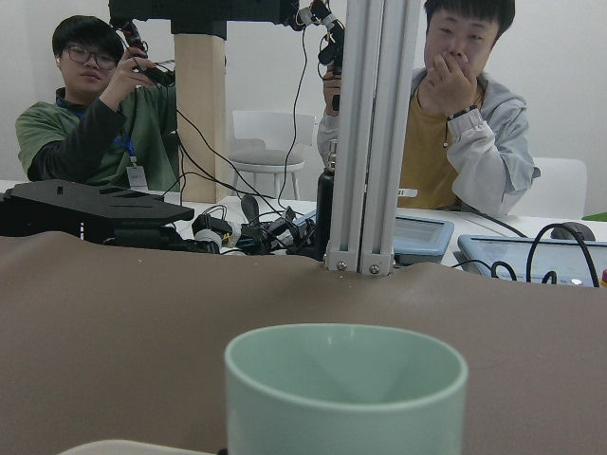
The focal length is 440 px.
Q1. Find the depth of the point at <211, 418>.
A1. Approx. 255 millimetres

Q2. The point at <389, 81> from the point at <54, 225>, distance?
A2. Approx. 457 millimetres

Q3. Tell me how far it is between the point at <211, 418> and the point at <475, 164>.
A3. Approx. 975 millimetres

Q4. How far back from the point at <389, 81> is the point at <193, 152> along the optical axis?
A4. Approx. 704 millimetres

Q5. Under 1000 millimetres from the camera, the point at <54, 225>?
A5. Yes

